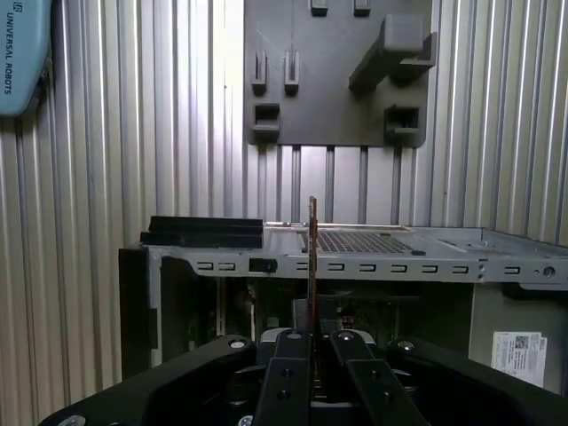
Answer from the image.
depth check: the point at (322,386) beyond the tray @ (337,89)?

no

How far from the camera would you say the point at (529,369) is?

Around 27.2 cm.

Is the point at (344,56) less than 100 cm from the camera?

yes

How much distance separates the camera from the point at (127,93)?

I'd say 39.1 cm.

